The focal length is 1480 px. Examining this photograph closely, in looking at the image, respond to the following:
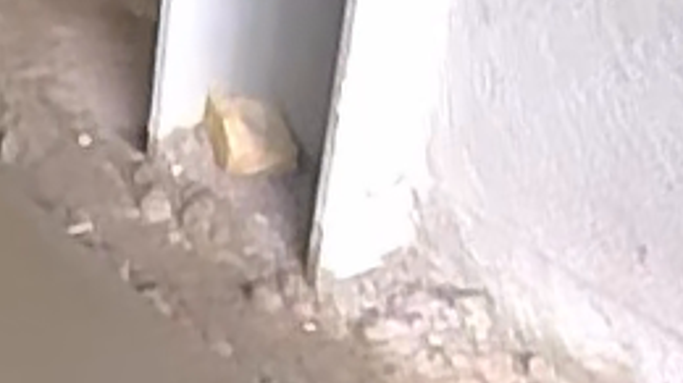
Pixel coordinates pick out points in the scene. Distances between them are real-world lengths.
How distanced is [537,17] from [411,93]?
0.143 meters

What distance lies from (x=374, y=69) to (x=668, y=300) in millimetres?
294

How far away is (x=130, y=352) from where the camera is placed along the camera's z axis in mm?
1025

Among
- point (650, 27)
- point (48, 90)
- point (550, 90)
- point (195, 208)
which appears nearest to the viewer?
point (650, 27)

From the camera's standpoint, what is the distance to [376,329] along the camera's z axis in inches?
48.89

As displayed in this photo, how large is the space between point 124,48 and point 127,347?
2.402 ft

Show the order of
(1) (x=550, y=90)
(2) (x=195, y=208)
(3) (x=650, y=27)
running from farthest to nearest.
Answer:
(2) (x=195, y=208)
(1) (x=550, y=90)
(3) (x=650, y=27)

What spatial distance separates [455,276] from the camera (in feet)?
4.160

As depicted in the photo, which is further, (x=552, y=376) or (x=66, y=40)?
(x=66, y=40)

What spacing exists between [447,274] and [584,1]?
26.4 centimetres

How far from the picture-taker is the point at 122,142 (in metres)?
1.448

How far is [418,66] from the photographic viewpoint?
129.1 centimetres

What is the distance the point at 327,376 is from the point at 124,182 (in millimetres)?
336

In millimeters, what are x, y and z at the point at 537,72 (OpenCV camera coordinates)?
(161, -99, 1227)

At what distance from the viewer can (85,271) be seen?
1123 mm

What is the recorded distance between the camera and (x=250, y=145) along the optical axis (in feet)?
4.599

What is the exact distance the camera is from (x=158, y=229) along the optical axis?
1344 millimetres

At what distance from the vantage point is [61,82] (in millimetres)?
1615

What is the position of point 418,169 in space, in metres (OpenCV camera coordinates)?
(0.067, -0.020, 1.300)

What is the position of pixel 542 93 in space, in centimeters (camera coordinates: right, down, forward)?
(16.5, -8.2, 123.0)

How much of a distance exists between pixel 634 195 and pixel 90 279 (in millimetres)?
419

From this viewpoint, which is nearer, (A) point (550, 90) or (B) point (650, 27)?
(B) point (650, 27)

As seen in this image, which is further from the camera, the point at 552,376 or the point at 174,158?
the point at 174,158
